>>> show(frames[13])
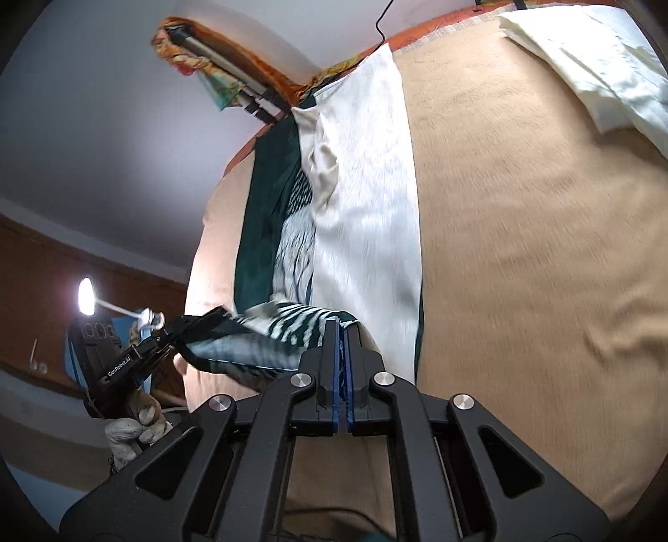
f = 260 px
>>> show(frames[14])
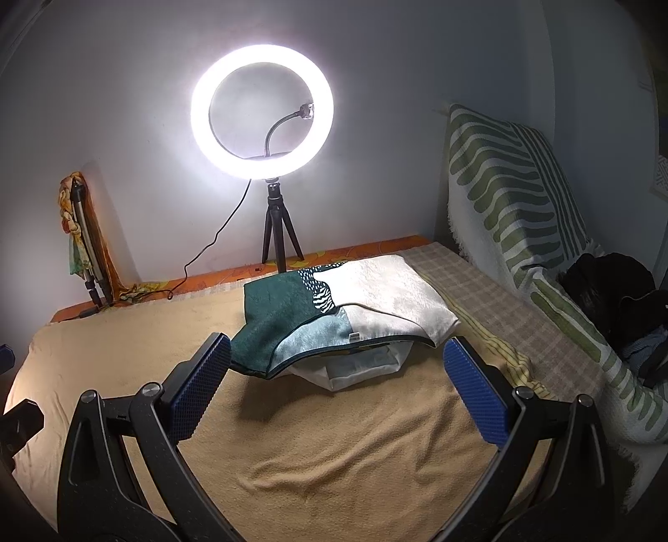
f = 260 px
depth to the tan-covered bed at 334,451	21.8 cm.
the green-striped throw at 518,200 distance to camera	52.6 cm.
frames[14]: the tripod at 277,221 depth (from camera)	51.8 cm.
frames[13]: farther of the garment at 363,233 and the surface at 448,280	The garment at 363,233.
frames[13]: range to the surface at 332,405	6.8 cm.
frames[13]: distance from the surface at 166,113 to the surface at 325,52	45.4 cm.
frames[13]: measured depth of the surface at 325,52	35.8 cm.
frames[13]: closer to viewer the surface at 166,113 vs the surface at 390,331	The surface at 390,331.
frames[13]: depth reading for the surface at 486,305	13.7 cm.
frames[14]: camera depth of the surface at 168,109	40.2 cm.
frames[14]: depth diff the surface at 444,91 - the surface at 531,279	12.6 cm.
